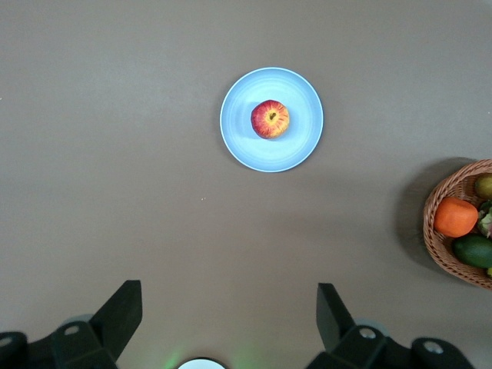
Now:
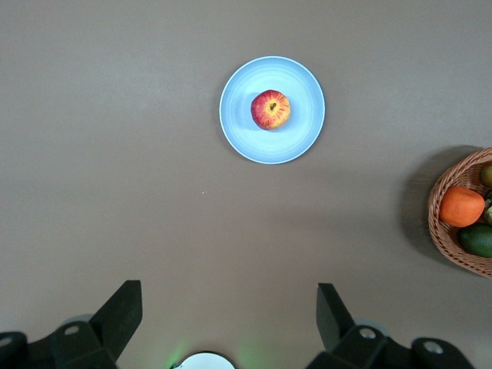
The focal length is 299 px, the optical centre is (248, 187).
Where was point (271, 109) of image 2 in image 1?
[271, 119]
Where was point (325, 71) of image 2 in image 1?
[324, 82]
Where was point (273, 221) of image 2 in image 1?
[271, 228]
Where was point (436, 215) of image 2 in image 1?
[431, 225]
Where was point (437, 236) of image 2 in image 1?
[431, 245]
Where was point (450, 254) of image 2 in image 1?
[444, 263]
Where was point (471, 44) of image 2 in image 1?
[465, 60]
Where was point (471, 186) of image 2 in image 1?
[465, 197]
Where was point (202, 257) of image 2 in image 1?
[200, 263]
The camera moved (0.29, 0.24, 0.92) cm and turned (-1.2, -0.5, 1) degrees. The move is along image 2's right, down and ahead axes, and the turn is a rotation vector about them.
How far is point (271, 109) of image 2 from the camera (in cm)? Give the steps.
In image 1: (271, 119)
Lens distortion: small
Corrected for the turn = (271, 119) rotated by (1.2, 0.5, -1) degrees = (272, 112)
Parallax in y = 112 - 109 = 3 px, too small to triangulate
Depth ≈ 51.4 cm
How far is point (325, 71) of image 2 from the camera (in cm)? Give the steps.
In image 1: (324, 82)
Lens distortion: small
Corrected for the turn = (324, 82) rotated by (1.2, 0.5, -1) degrees = (325, 73)
Parallax in y = 73 - 71 = 2 px, too small to triangulate
Depth ≈ 56.9 cm
